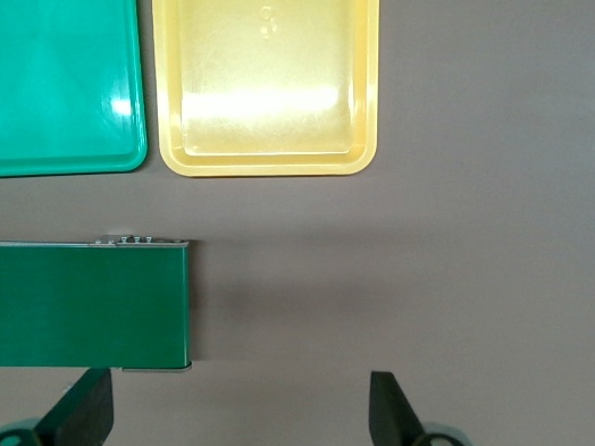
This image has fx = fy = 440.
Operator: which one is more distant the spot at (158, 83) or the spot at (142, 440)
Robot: the spot at (142, 440)
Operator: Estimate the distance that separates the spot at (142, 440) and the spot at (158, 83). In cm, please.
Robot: about 49 cm
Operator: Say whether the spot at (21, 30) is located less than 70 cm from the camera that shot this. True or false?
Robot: true
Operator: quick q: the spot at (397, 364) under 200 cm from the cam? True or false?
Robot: true
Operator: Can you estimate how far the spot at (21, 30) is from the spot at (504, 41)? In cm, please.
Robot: about 60 cm
